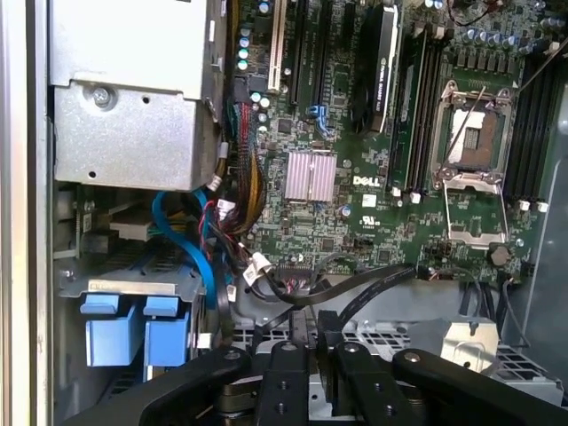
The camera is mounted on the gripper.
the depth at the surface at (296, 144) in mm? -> 314
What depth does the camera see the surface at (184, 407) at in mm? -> 93
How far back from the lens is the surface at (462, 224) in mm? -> 347
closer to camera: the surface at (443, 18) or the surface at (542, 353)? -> surface at (443, 18)
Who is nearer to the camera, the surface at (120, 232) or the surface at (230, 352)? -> surface at (230, 352)
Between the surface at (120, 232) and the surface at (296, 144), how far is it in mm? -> 165
